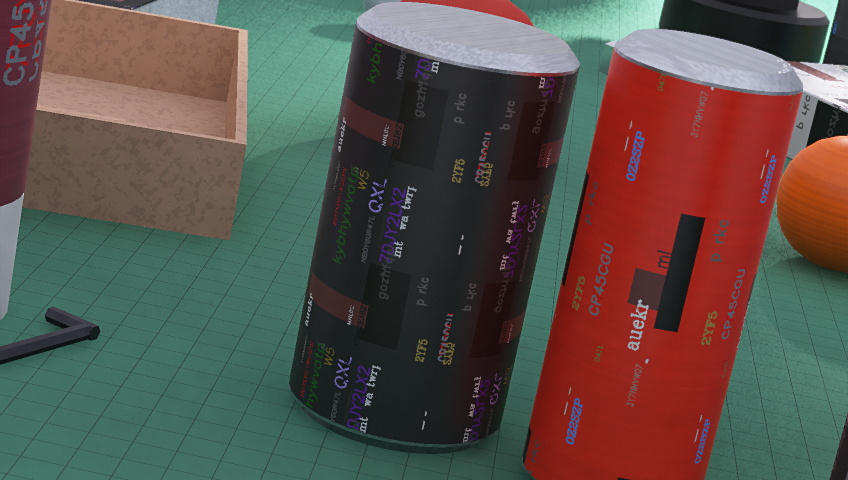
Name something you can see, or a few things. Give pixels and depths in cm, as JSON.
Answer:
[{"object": "can", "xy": [431, 225], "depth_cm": 57.3}]

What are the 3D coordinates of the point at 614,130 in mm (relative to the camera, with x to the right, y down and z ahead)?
(52, -30, 555)

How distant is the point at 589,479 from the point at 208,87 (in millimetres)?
424

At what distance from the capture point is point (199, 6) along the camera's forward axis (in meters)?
1.080

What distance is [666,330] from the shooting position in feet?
1.827

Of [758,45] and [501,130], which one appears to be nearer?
[501,130]

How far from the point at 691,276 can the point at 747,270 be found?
19 millimetres

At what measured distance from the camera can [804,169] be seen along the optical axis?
86.6 centimetres

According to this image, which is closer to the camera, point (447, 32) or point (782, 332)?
point (447, 32)

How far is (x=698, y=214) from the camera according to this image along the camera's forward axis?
0.547m

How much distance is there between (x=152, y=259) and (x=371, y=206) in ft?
0.541

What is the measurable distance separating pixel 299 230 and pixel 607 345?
249mm

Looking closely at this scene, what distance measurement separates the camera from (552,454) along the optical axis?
0.578m

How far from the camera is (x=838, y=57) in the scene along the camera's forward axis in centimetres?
125.4

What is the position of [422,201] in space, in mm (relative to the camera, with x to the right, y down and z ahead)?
(0, -11, 572)

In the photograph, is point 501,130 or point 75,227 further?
point 75,227

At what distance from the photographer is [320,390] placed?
0.598 meters

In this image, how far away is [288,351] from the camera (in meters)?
0.659
